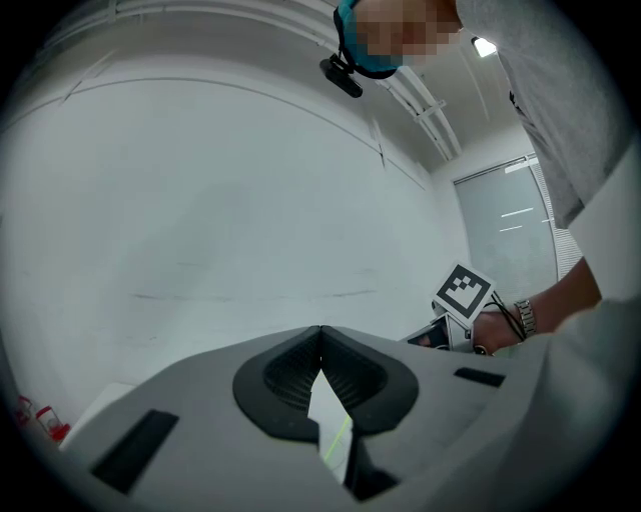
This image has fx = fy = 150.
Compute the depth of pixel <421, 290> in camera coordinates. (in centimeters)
approximately 109.7 cm
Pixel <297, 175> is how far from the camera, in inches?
approximately 25.2 in
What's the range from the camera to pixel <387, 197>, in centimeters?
approximately 100.8 cm
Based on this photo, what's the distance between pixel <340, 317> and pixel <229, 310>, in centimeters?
approximately 45.6 cm
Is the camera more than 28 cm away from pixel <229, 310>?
yes
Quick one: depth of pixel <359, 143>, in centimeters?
approximately 95.0 cm
